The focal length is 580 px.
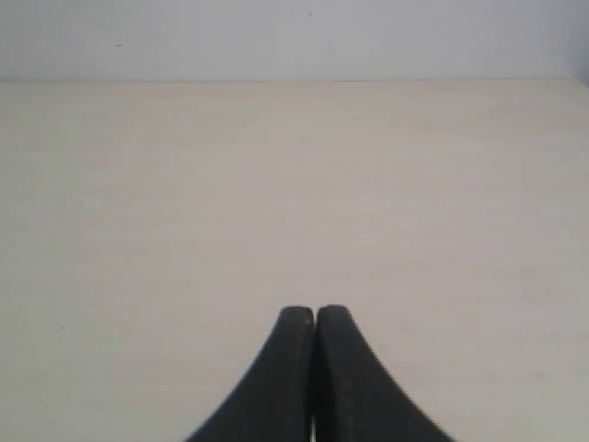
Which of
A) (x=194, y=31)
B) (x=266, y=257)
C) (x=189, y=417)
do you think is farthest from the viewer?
(x=194, y=31)

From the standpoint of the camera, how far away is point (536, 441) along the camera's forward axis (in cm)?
30.2

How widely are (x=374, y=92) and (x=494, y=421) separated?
1.360 ft

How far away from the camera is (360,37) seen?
630 millimetres

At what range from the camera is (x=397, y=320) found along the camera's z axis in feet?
1.20

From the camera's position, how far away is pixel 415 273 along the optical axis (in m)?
0.40

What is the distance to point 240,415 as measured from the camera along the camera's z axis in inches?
3.13

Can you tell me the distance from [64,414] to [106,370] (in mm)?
31

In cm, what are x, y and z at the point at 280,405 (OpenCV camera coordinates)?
(-0.2, 2.5, 8.2)

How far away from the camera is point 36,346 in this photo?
344 millimetres

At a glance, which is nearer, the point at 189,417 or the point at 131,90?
the point at 189,417

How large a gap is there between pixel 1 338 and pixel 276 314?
6.21 inches

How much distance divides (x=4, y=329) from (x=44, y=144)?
218 millimetres

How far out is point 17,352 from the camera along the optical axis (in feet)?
1.11

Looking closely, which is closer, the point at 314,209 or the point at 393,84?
the point at 314,209

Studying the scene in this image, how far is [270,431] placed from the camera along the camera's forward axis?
75 millimetres

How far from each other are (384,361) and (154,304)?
0.14 m

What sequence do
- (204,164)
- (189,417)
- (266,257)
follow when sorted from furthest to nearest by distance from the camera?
(204,164) > (266,257) > (189,417)

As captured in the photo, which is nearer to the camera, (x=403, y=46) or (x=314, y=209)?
(x=314, y=209)

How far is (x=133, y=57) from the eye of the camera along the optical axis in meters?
0.63

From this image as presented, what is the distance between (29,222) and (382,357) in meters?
0.27

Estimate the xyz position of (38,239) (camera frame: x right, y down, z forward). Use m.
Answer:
(-0.178, 0.012, 0.418)

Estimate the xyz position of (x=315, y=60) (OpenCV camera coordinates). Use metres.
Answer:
(0.023, -0.180, 0.644)
